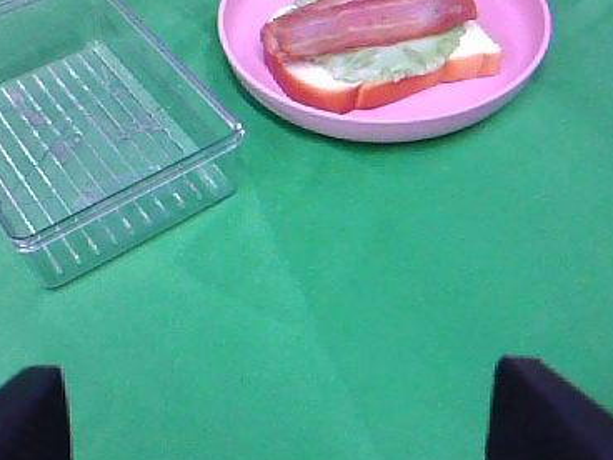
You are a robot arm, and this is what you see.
Q: How big is the sideways gap from the hand to the bacon at pixel 317,30, and which way?
A: 33 mm to the right
Q: How far is it, along the gripper's heading, from the fingertips to the bacon at pixel 317,30?
A: About 419 mm
Q: Where does the sandwich at pixel 365,39 sit laterally compared with the fingertips?
A: 62 mm to the right
Q: Tell me the distance from the camera to the sandwich at pixel 365,39.
A: About 511 mm
